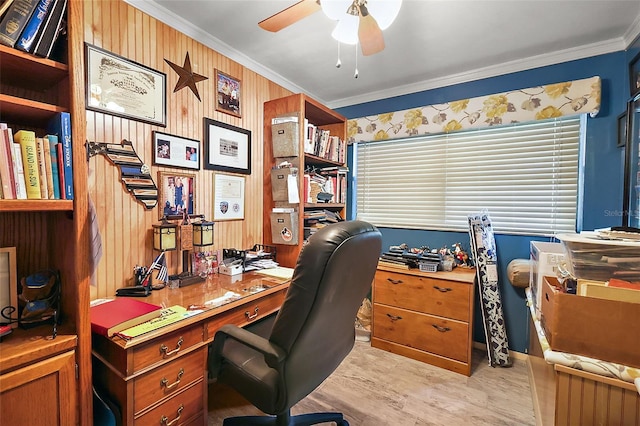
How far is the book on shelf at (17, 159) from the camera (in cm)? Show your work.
Endpoints: (11, 128), (20, 199)
Physical span ≈ 24.3 cm
Apparent span = √((20 − 11)² + (199 − 128)²) = 72 px
Focal length ≈ 280 px
Depth = focal length × physical span / apparent span = 280 × 24.3 / 72 = 94.5 cm
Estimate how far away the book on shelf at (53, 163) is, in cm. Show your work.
Endpoints: (51, 134), (58, 199)
Physical span ≈ 23.5 cm
Apparent span = √((58 − 51)² + (199 − 134)²) = 65 px
Depth = focal length × physical span / apparent span = 280 × 23.5 / 65 = 101.2 cm
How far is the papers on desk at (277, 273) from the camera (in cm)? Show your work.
Endpoints: (256, 272), (291, 277)
Physical span ≈ 26.8 cm
Apparent span = √((291 − 256)² + (277 − 272)²) = 35 px
Depth = focal length × physical span / apparent span = 280 × 26.8 / 35 = 214.4 cm
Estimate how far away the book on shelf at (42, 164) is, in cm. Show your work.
Endpoints: (39, 137), (45, 199)
Physical span ≈ 22.0 cm
Apparent span = √((45 − 39)² + (199 − 137)²) = 62 px
Depth = focal length × physical span / apparent span = 280 × 22.0 / 62 = 99.4 cm
